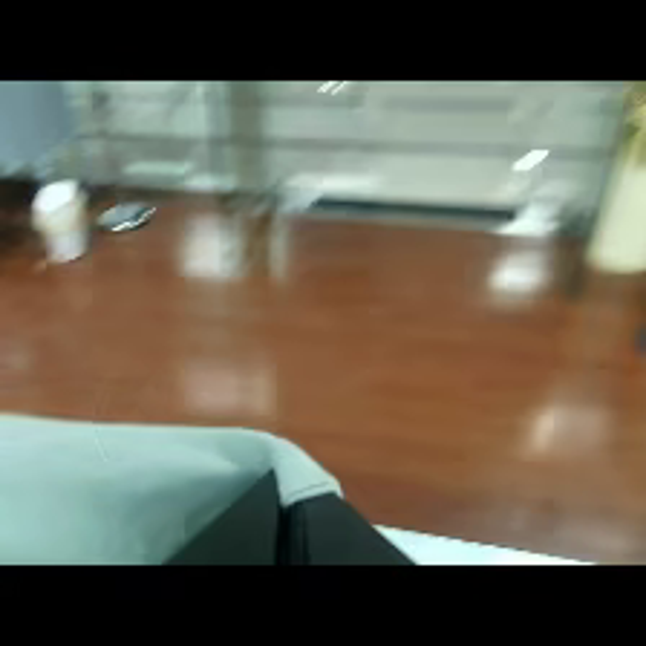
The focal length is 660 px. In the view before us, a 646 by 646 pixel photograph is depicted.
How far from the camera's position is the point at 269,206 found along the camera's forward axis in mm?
1223
